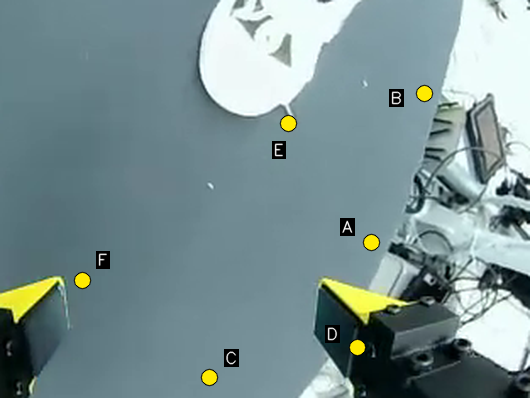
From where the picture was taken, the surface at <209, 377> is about 36 cm away.
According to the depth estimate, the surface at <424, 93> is 41 cm from the camera.
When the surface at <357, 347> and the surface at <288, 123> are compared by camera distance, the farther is the surface at <288, 123>.
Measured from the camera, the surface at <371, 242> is 41 cm away.
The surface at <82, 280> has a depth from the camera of 29 cm.
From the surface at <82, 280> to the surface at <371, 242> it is 31 cm.
